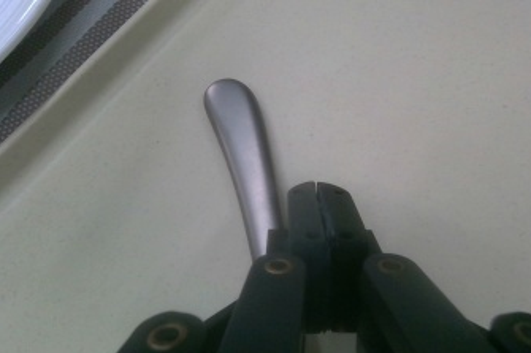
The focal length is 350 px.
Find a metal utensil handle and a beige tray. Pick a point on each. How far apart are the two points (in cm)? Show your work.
Metal utensil handle: at (232, 106), depth ≈ 12.7 cm
Beige tray: at (439, 105), depth ≈ 12.8 cm
Difference in the image plane ≈ 7.7 cm
Depth difference = 12.8 - 12.7 = 0.1 cm
Straight-line distance = √(difference in the image plane² + depth difference²) = √(7.7² + 0.1²) = 7.7 cm
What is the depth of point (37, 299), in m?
0.112
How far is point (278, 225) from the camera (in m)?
0.094
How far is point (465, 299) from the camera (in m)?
0.108
